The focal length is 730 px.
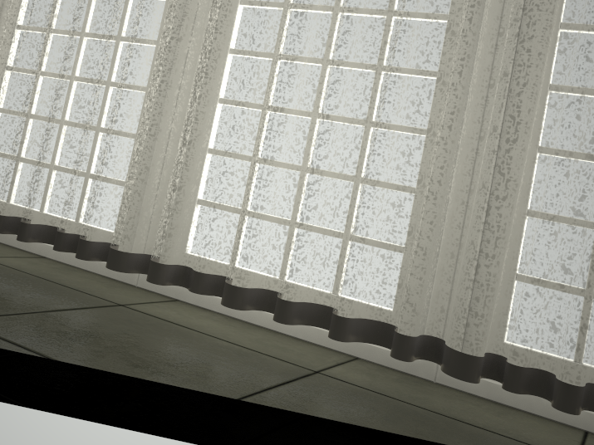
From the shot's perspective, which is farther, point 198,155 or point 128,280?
point 128,280

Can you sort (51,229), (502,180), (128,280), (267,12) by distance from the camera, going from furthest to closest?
(128,280) → (51,229) → (267,12) → (502,180)

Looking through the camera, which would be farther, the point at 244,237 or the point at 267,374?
the point at 244,237

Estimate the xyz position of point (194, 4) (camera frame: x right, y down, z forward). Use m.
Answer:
(-0.29, -0.62, 2.03)

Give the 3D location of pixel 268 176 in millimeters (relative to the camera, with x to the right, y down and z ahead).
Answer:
(-72, -117, 1880)

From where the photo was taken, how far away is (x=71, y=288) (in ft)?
7.17

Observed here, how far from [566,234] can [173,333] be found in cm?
97

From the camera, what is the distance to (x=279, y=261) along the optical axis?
6.41 ft

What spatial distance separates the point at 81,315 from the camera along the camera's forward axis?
189cm

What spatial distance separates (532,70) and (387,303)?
2.11 feet

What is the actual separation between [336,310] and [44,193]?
1.02m

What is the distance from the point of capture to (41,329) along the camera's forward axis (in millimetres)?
1665

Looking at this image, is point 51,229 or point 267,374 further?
point 51,229

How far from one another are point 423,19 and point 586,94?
425mm

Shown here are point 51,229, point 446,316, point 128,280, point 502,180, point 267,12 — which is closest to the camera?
point 502,180

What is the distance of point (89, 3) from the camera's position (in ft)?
7.18

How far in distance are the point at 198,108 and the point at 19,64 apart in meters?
0.77

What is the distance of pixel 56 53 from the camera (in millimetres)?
2276

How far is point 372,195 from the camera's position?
177 centimetres

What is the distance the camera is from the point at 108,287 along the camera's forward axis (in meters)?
2.33

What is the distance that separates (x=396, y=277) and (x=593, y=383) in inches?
18.4

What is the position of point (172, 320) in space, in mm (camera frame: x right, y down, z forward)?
(-346, 268, 2075)

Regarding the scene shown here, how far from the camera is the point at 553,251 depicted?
1642 mm
